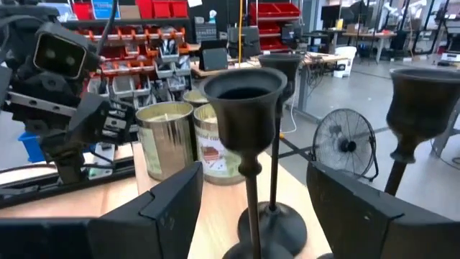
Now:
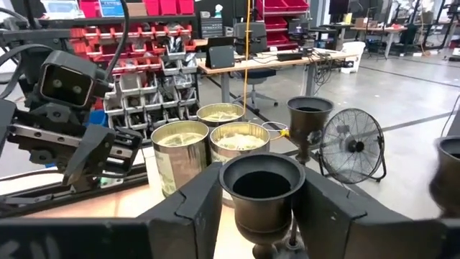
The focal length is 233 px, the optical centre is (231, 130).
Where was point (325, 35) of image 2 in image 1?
[318, 40]
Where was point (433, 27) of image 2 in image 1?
[421, 33]
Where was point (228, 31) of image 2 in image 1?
[222, 36]
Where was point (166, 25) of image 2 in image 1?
[159, 28]
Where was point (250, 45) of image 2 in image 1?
[243, 48]
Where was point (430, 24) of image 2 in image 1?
[418, 31]
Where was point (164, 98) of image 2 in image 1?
[157, 100]
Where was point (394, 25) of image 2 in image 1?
[385, 31]
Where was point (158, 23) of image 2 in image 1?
[152, 26]
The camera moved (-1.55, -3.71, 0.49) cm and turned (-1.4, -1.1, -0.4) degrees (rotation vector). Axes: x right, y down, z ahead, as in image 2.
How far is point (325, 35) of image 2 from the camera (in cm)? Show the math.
In image 1: (318, 40)
Lens distortion: small
Without the rotation = (318, 40) rotated by (1.4, 1.1, 0.4) degrees = (325, 33)
Shift in y = 33 − 35 = -2 px, too small to triangulate
Estimated depth ≈ 478.0 cm
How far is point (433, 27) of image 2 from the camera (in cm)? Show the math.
In image 1: (421, 33)
Lens distortion: small
Without the rotation = (421, 33) rotated by (1.4, 1.1, 0.4) degrees = (431, 26)
Shift in x = 431 − 433 = -2 px, too small to triangulate
Estimated depth ≈ 562.1 cm
